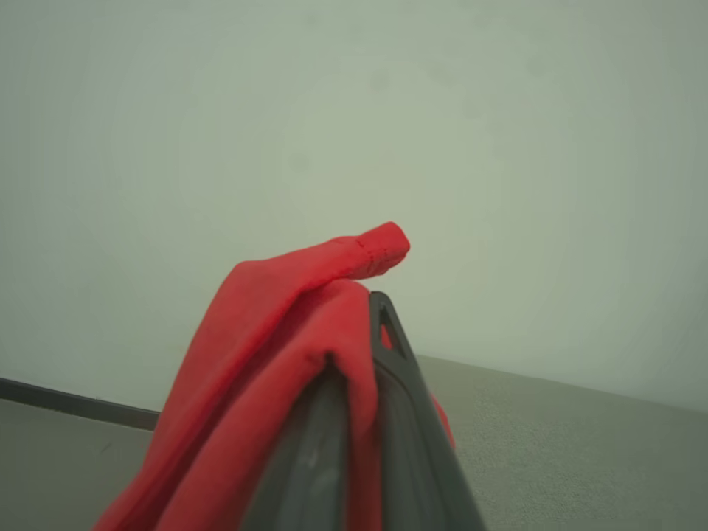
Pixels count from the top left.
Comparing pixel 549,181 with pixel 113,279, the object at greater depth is pixel 113,279.
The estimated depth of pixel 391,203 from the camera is 566 mm.
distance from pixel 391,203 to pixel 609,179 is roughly 329 mm
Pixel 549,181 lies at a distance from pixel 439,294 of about 240 mm.
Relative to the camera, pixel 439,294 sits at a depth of 603 mm.
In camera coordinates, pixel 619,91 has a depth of 490 mm.
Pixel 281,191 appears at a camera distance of 576 mm.
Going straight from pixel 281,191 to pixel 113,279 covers 335 mm.
